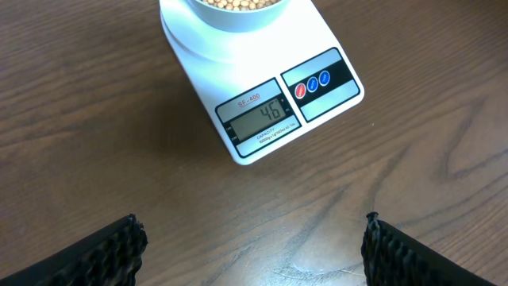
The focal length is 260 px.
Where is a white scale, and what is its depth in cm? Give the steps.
Pixel: (272, 75)
Edges: (195, 88), (322, 18)
Span in the image = √((322 - 195)² + (88 - 18)²) = 145 px
Actual span ≈ 15.1 cm
Depth = focal length · actual span / span in the image = 260 · 15.1 / 145 = 27.1 cm
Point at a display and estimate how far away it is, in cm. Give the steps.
Pixel: (267, 114)
Edges: (235, 131), (281, 106)
Span in the image = √((281 - 235)² + (131 - 106)²) = 52 px
Actual span ≈ 5.1 cm
Depth = focal length · actual span / span in the image = 260 · 5.1 / 52 = 25.5 cm
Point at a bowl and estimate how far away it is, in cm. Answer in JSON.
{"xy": [228, 20], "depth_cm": 20.7}
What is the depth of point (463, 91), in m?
0.289
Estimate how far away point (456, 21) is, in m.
0.306
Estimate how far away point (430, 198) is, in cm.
26.4
